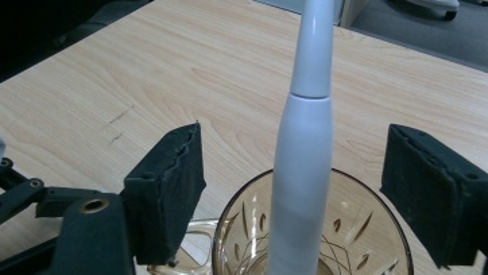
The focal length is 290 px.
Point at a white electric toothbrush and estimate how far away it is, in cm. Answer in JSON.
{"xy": [303, 150], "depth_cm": 10.9}
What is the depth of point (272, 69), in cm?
34.6
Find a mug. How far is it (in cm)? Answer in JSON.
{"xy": [370, 221], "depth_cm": 13.4}
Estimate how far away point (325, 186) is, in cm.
11.9
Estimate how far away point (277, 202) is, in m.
0.12
